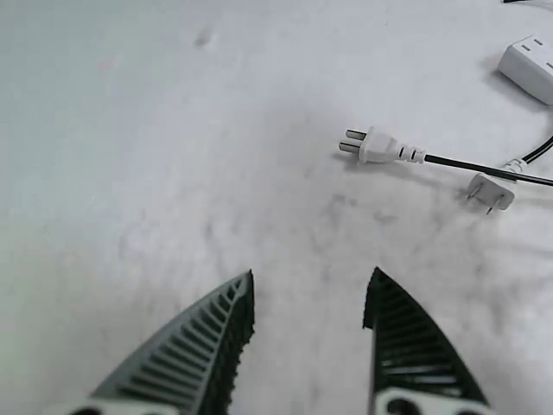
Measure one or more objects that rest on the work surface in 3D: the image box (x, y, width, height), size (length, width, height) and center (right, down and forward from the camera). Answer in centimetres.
- white power plug: [340, 126, 86, 37], [5.0, 1.6, 1.7], [6.4, -3.5, 24.3] cm

